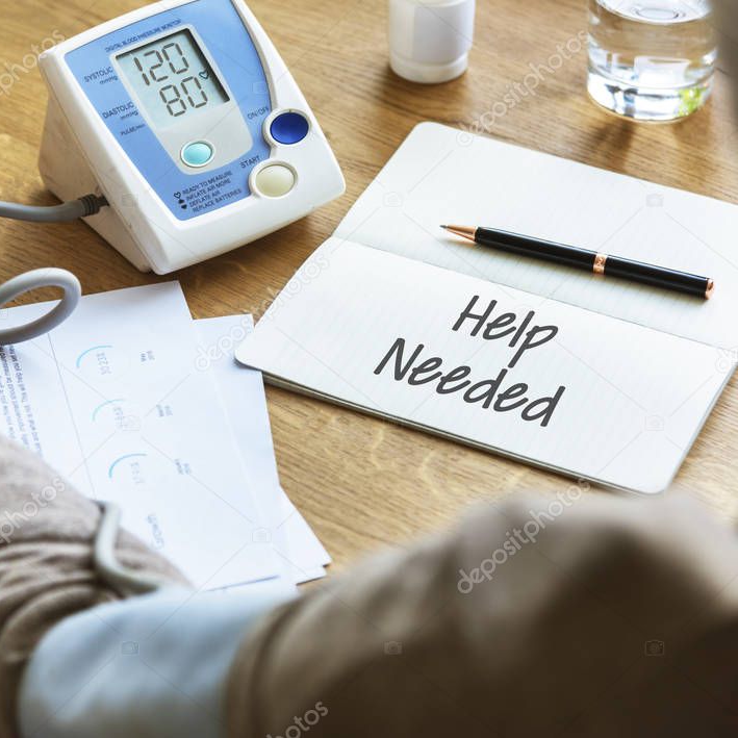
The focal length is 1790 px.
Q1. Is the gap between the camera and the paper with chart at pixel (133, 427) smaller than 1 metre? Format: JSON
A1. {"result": true}

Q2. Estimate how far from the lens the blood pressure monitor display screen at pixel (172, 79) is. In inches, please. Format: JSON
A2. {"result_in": 36.3}

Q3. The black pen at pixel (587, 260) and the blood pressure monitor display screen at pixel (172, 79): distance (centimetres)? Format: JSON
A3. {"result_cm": 23.1}

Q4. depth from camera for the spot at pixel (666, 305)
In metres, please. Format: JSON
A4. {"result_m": 0.865}

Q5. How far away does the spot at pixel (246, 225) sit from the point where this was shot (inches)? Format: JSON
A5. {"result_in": 35.6}

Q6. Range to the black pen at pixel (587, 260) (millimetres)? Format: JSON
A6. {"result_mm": 882}

